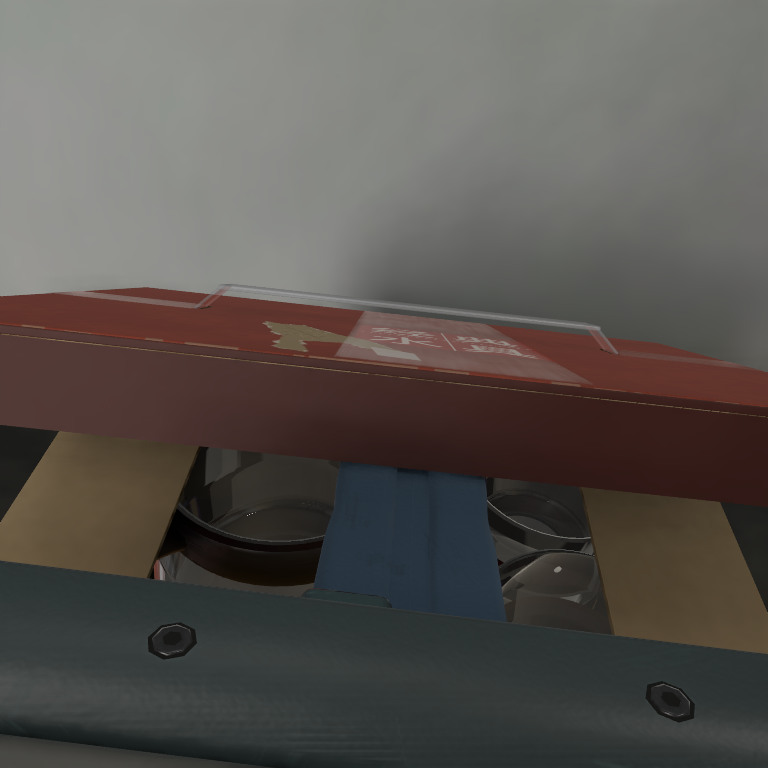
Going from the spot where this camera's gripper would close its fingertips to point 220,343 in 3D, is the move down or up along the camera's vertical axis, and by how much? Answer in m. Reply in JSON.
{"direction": "up", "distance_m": 0.019}

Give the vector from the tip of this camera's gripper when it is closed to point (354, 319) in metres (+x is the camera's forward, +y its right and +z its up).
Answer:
(0.054, -0.016, 0.032)

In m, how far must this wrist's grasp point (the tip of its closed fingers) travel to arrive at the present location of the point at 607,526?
0.073

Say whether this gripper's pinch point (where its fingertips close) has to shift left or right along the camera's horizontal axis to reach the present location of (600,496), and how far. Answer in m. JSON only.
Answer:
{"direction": "right", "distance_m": 0.059}

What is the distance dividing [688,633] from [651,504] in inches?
1.69

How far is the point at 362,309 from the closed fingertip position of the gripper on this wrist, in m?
0.279

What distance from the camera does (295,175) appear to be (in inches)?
15.08

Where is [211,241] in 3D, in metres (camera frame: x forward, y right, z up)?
(0.413, -0.106, 0.087)

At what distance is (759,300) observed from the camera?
41.1 centimetres

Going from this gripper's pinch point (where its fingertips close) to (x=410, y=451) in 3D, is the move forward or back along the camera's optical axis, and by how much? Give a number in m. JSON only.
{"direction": "back", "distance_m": 0.039}

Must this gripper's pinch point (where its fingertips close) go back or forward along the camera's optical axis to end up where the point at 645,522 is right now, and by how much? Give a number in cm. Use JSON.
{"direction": "forward", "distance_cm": 3.5}

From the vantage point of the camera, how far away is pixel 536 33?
32.9cm

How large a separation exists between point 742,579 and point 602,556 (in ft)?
0.126

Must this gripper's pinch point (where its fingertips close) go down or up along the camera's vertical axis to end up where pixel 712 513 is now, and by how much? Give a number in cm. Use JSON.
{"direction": "down", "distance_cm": 2.8}

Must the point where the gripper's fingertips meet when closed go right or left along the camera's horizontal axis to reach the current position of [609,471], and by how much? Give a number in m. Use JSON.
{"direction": "right", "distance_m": 0.035}

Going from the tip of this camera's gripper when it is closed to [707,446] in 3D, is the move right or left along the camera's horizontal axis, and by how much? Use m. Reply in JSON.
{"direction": "right", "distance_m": 0.053}

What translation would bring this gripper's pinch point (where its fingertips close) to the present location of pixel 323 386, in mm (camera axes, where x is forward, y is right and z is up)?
(-41, -17, 11)

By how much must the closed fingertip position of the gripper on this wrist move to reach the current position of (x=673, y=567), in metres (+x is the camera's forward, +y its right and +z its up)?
(0.023, 0.074, -0.040)

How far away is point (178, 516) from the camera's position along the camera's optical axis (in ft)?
0.687
